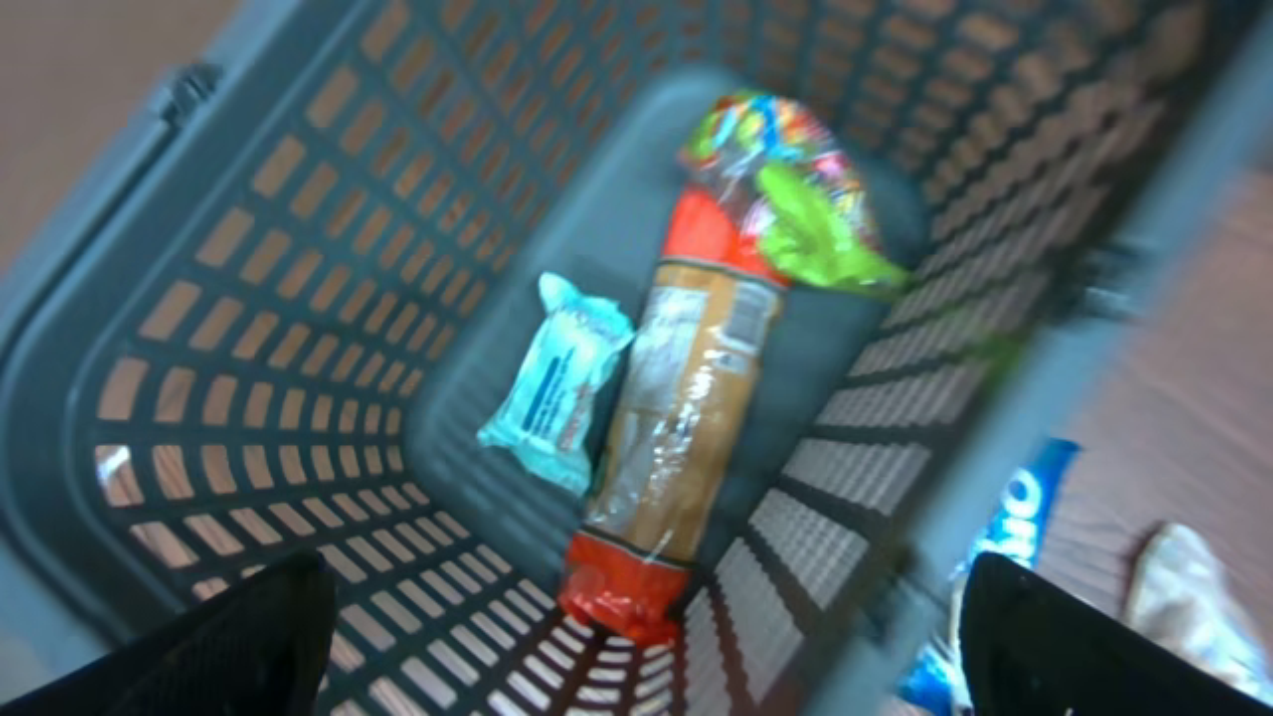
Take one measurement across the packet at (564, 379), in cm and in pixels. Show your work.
True size ≈ 11.7 cm
Opposite edges: (528, 471), (597, 299)
Size in pixels = √((597 − 528)² + (471 − 299)²) = 185 px
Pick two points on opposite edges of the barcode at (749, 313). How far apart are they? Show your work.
True size ≈ 4.2 cm
Opposite edges: (739, 347), (759, 284)
Size in pixels = √((759 − 739)² + (347 − 284)²) = 66 px
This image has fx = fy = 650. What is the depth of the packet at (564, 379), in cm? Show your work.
Distance = focal length × true size / size in pixels = 650 × 11.7 / 185 = 41.1 cm
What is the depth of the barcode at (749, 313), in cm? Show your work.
Distance = focal length × true size / size in pixels = 650 × 4.2 / 66 = 41.4 cm
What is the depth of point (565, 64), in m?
0.371
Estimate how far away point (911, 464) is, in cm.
20.6
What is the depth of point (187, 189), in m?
0.221
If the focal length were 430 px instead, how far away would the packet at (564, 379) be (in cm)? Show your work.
Distance = focal length × true size / size in pixels = 430 × 11.7 / 185 = 27.2 cm
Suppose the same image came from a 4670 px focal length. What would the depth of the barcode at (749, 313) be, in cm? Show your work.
Distance = focal length × true size / size in pixels = 4670 × 4.2 / 66 = 297.2 cm
